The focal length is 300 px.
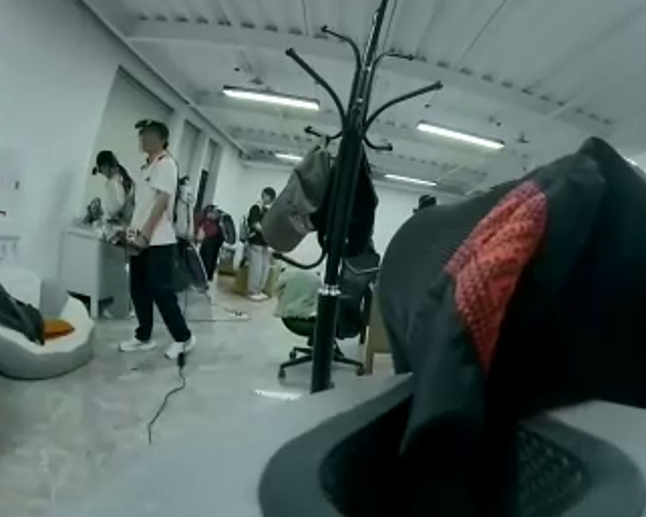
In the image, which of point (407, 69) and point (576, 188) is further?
point (407, 69)

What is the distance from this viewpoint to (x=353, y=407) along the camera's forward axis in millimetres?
84

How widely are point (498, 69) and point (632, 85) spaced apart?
1388 millimetres

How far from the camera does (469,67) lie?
7.683 ft

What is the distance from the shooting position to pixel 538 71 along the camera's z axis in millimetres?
2009

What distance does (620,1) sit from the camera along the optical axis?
0.894 metres

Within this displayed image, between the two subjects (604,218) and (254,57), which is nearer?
(604,218)

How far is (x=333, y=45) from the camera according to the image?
2.520 m

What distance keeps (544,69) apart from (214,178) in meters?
5.178

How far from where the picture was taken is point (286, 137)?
197.67 inches

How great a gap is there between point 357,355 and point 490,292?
9.367 feet

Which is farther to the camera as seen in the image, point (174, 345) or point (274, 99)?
point (274, 99)

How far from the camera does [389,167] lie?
460.2cm

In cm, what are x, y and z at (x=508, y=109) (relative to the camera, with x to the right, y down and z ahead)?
(204.4, -175.7, 279.5)

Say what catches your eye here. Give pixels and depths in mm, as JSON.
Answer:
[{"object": "coat rack", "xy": [335, 220], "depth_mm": 733}, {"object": "cloth", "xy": [584, 280], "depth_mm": 71}]

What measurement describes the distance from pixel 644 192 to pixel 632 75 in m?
3.285

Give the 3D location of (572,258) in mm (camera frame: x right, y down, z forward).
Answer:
(71, 2, 68)

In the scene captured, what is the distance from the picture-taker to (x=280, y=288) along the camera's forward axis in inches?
100.45
